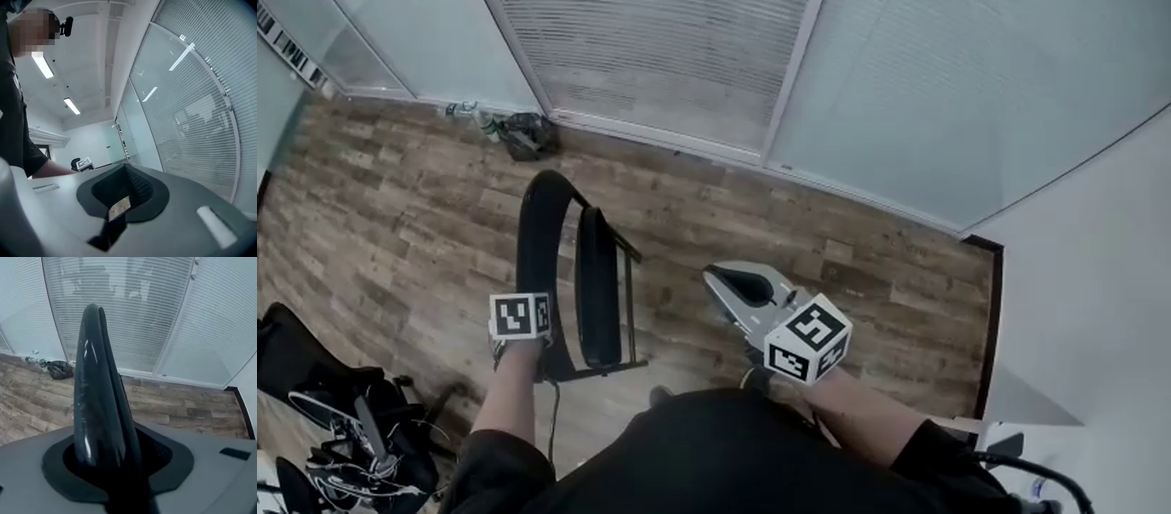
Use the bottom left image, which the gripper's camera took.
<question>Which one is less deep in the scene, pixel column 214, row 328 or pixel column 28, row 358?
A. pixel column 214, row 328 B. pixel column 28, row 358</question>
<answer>A. pixel column 214, row 328</answer>
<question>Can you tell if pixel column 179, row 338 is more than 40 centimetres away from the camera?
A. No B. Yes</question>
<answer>B. Yes</answer>
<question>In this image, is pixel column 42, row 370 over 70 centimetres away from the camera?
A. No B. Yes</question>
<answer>B. Yes</answer>
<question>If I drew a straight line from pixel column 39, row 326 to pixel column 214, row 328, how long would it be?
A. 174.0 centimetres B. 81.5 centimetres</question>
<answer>A. 174.0 centimetres</answer>
